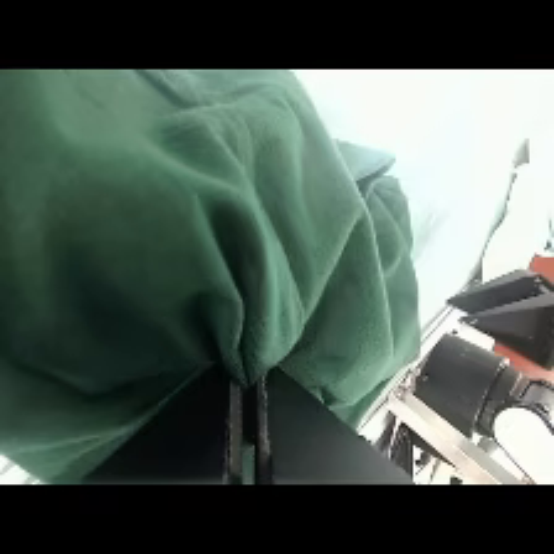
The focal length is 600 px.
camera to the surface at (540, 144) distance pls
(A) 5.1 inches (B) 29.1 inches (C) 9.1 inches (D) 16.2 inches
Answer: (B)
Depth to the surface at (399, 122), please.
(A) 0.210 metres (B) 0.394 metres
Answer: (B)
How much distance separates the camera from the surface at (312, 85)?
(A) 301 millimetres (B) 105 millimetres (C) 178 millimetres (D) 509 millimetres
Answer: (A)
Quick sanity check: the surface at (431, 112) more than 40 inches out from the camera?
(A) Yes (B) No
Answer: (B)
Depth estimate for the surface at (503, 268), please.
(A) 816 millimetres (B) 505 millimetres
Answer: (A)
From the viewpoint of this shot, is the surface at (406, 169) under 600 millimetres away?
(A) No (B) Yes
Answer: (B)
